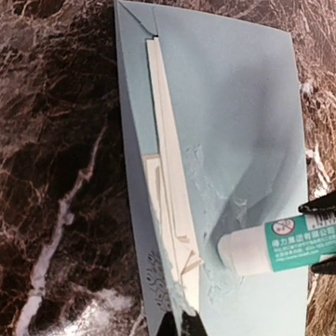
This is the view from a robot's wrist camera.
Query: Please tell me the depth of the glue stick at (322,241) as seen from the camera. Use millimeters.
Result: ~116 mm
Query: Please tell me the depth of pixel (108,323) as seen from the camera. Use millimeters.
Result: ~118 mm
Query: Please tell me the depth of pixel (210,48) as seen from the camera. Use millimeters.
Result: ~141 mm
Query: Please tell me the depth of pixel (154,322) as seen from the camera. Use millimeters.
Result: ~129 mm
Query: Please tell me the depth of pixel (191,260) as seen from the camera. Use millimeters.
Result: ~135 mm
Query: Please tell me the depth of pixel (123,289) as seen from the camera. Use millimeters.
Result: ~122 mm
